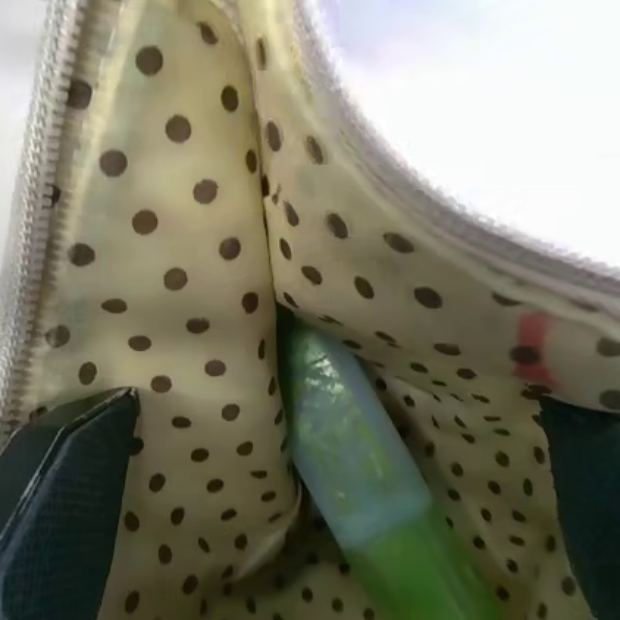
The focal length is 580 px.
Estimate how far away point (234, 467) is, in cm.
11.0
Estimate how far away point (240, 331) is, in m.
0.100
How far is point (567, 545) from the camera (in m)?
0.089
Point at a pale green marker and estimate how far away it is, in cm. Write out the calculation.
Location: (375, 507)
Edge pixels: (321, 514), (415, 461)
Apparent span = √((415 − 321)² + (514 − 461)²) = 108 px
Physical span ≈ 2.1 cm
Distance = focal length × physical span / apparent span = 580 × 2.1 / 108 = 11.3 cm
